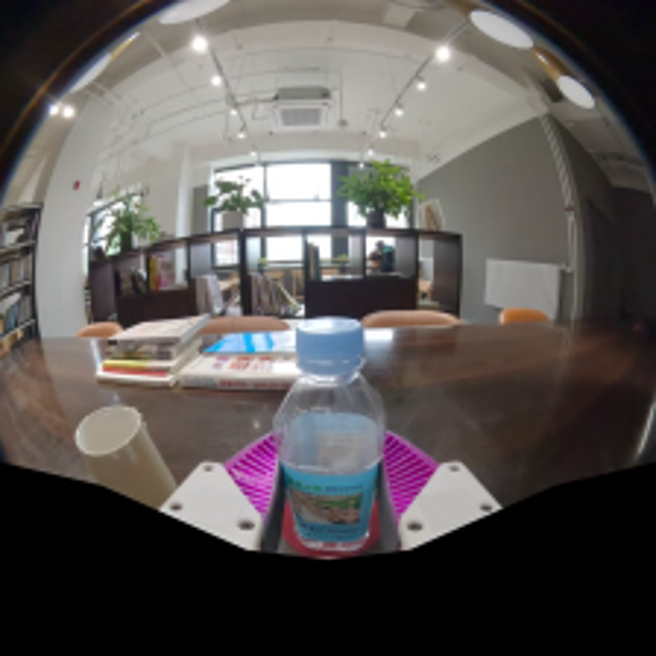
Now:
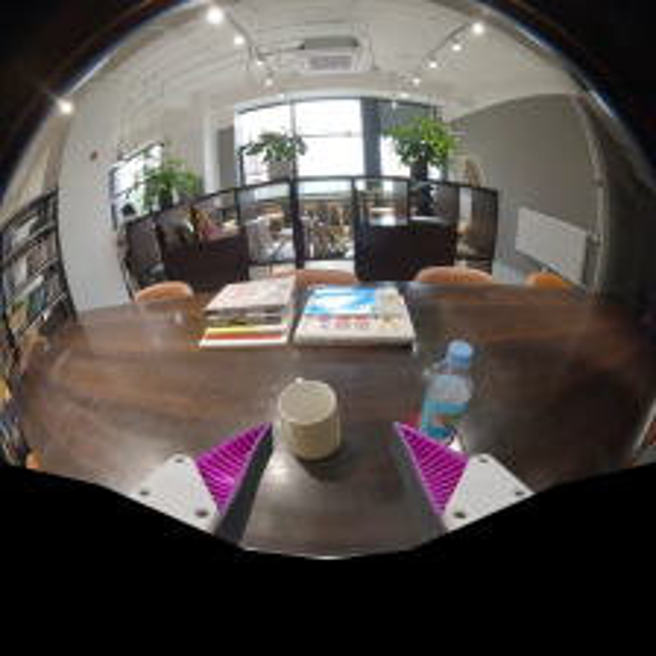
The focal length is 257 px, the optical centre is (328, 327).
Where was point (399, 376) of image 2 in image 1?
hidden
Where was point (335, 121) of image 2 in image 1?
[304, 186]
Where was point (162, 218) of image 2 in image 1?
[121, 263]
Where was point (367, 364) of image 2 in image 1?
[257, 413]
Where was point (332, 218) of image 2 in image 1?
[296, 287]
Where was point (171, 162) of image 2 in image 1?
[136, 205]
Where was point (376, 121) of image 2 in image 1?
[345, 186]
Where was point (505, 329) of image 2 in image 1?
[473, 365]
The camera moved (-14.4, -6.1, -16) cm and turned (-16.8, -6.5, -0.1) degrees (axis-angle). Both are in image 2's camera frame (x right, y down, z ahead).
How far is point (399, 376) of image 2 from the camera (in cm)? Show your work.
Same point in image 1: hidden, so can't triangulate
Depth by eye: about 49.6 cm
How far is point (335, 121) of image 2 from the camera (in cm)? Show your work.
Same point in image 1: (304, 186)
Lens distortion: too large to triangulate
Depth by eye: about 442.6 cm
